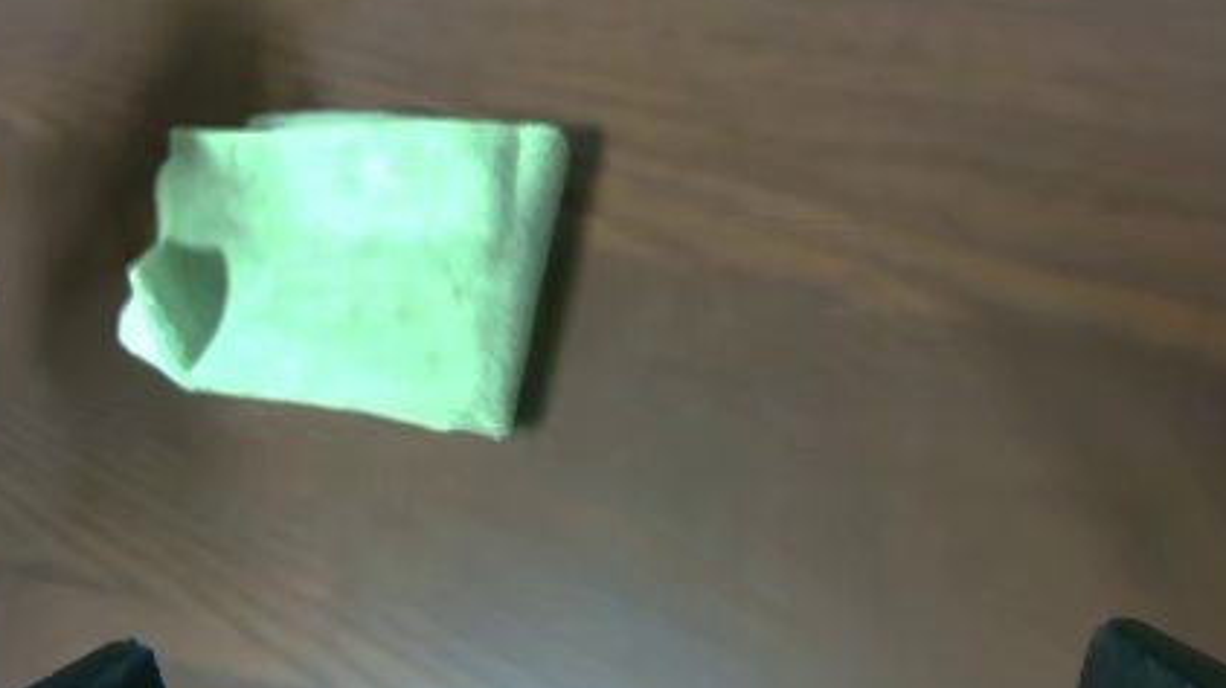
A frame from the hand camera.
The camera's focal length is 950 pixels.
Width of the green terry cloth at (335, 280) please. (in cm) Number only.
11.2

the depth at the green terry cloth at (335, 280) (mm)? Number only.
345

